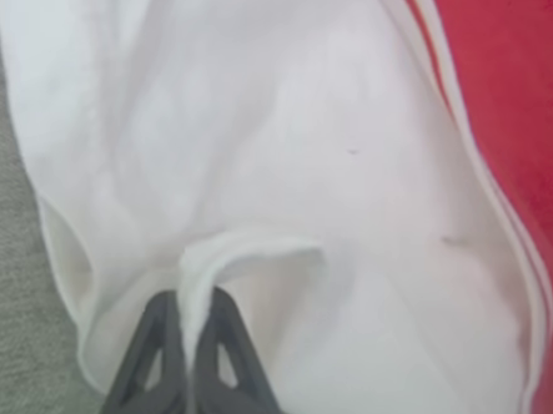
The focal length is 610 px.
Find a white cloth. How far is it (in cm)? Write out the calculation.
Pixel: (250, 165)
Opposite edges: (58, 285), (474, 161)
Size in the image = sqrt((474 - 58)^2 + (285 - 161)^2) = 434 px
Actual size: about 9.6 cm
Depth = focal length * actual size / size in the image = 610 * 9.6 / 434 = 13.5 cm
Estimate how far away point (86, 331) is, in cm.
11.9
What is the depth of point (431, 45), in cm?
14.4
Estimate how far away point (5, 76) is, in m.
0.126
